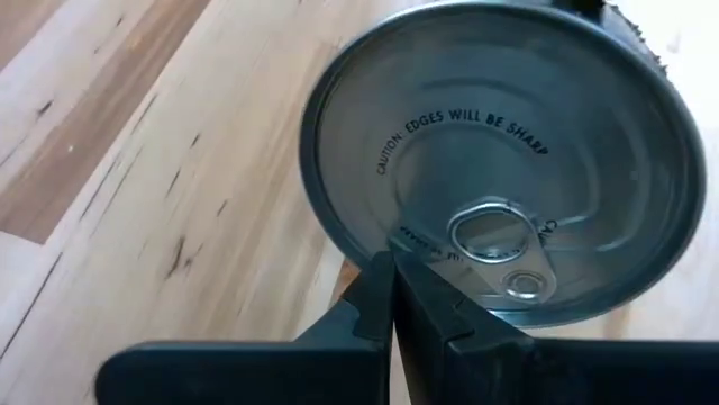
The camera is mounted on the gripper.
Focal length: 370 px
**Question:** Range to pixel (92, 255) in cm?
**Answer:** 11.0 centimetres

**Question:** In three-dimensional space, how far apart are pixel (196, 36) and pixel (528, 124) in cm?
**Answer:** 12.7 centimetres

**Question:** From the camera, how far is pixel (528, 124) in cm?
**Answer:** 9.1 centimetres

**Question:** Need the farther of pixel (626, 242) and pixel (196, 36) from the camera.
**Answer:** Pixel (196, 36)

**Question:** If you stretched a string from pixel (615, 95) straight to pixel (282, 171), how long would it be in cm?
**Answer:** 10.0 centimetres

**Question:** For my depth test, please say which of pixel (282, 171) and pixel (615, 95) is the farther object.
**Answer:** Pixel (282, 171)

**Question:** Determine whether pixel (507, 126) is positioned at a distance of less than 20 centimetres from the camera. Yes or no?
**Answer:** Yes

